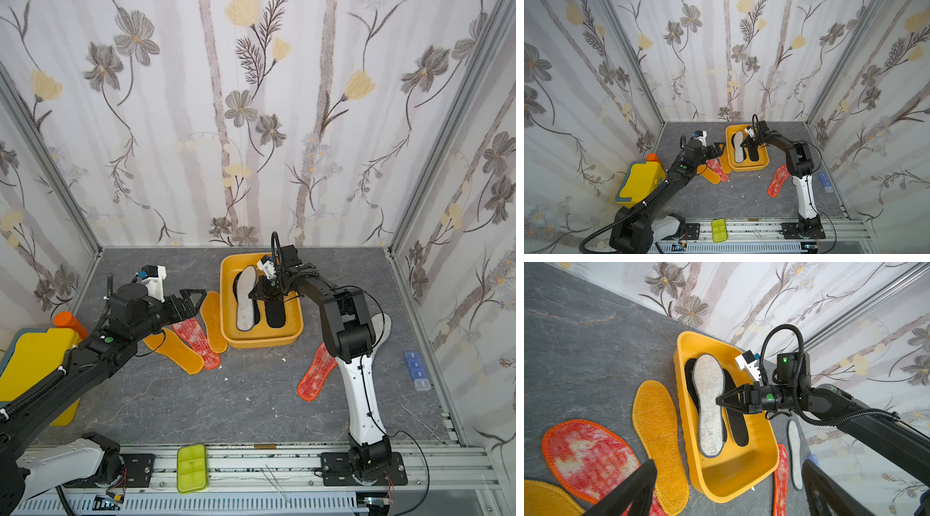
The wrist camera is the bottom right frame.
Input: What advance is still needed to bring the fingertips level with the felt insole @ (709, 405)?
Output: Around 21.5 cm
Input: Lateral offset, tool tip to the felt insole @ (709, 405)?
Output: Left by 4.8 cm
